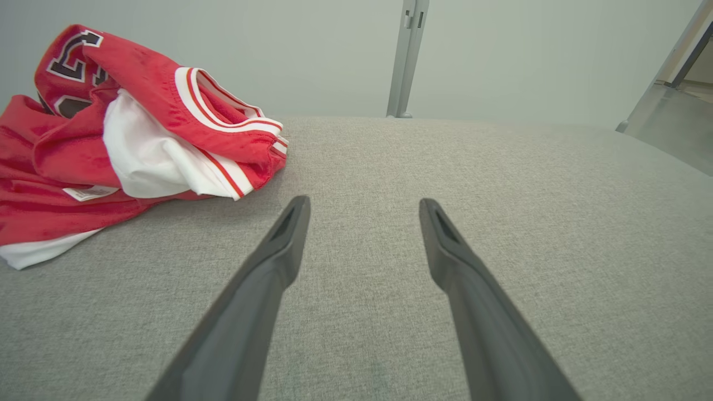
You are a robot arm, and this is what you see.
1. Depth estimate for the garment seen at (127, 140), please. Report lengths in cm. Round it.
I'd estimate 19cm.
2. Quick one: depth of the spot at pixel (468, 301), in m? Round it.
I'd estimate 0.07m.
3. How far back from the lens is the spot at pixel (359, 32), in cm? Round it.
63cm or so.
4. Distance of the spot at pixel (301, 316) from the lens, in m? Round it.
About 0.18m from the camera.
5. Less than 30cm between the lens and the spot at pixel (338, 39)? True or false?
False.
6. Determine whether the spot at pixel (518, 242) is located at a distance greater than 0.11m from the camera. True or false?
True.
